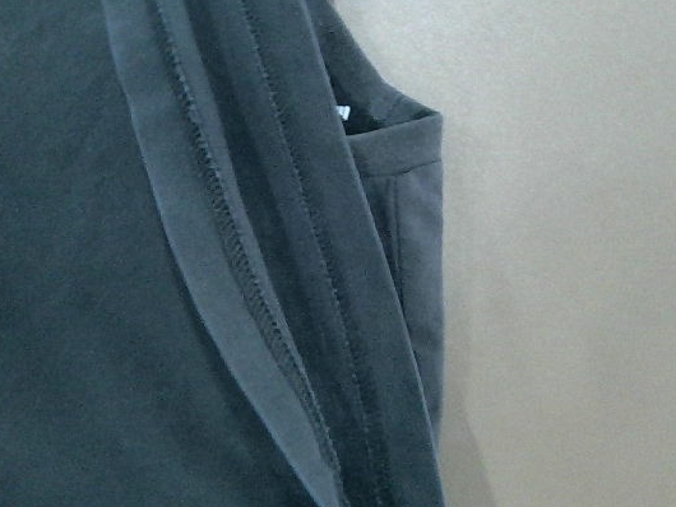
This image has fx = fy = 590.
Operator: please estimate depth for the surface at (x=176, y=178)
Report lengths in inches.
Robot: Maybe 7.8 inches.
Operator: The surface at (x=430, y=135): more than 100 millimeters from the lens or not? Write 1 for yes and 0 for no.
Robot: 1
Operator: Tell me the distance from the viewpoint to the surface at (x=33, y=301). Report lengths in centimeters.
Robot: Depth: 19.9 centimeters.
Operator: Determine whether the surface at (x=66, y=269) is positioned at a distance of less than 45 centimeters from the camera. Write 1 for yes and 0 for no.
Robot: 1
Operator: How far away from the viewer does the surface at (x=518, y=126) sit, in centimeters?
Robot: It's roughly 21.2 centimeters from the lens.
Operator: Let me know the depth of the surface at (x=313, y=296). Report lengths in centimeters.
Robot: Depth: 19.6 centimeters.
